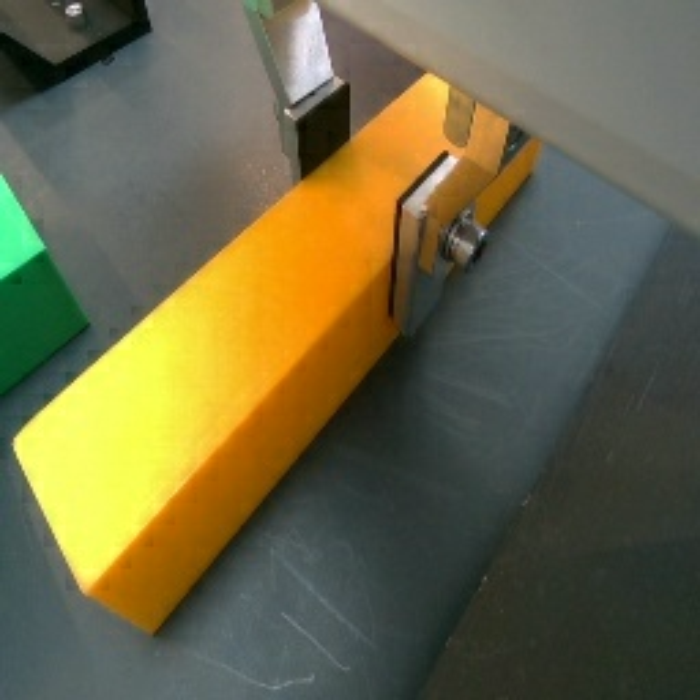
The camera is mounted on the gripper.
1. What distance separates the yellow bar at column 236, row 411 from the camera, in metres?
Somewhere near 0.096 metres.
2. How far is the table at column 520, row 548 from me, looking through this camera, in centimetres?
It's about 11.0 centimetres away.
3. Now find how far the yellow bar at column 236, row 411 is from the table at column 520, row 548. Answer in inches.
They're about 3.0 inches apart.
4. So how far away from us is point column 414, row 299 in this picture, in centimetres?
About 11.8 centimetres.
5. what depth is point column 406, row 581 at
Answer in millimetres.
Its depth is about 118 millimetres.
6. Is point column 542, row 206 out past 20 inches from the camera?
nope
